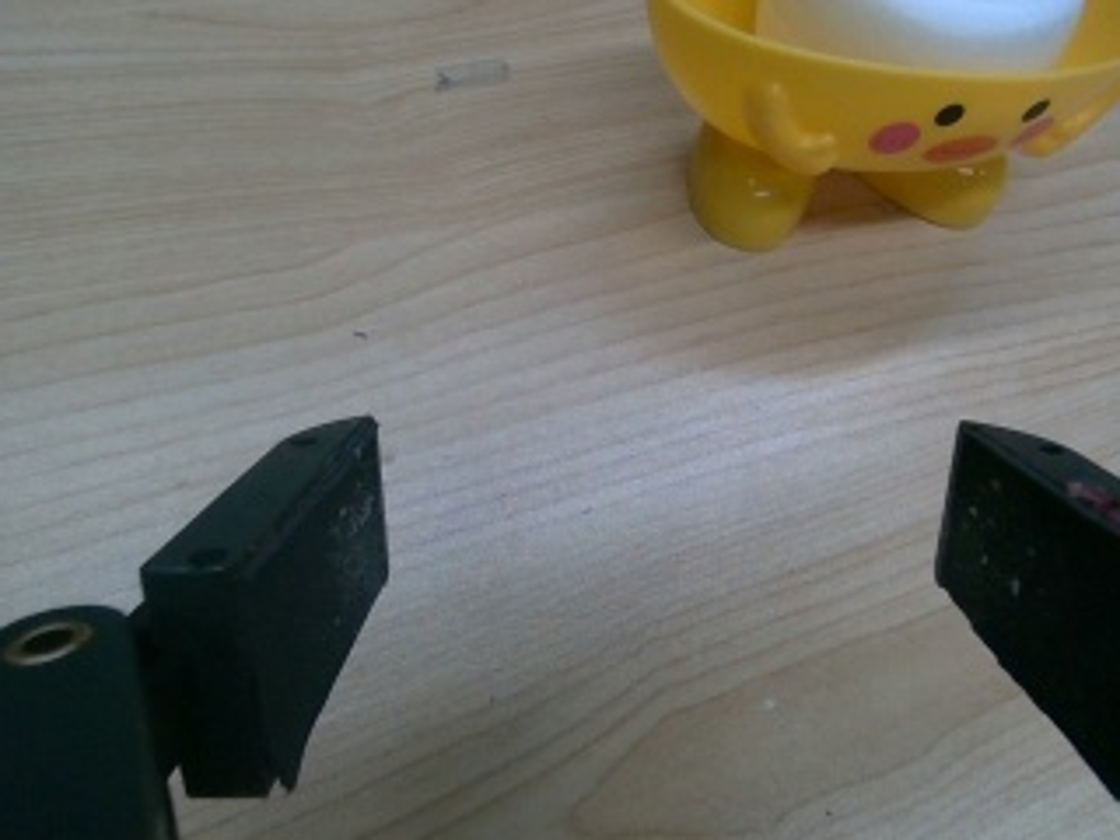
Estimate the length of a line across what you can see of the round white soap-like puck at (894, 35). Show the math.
Physical size ≈ 5.9 cm
Edges: (768, 35), (1069, 35)
Apparent size = 1069 - 768 = 301 px
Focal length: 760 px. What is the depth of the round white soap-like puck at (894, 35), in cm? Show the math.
Distance = focal length × physical size / apparent size = 760 × 5.9 / 301 = 14.9 cm
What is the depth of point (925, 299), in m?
0.192
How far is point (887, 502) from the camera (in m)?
0.162
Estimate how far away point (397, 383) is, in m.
0.161
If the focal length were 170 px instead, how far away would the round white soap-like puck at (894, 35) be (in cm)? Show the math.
Distance = focal length × physical size / apparent size = 170 × 5.9 / 301 = 3.3 cm
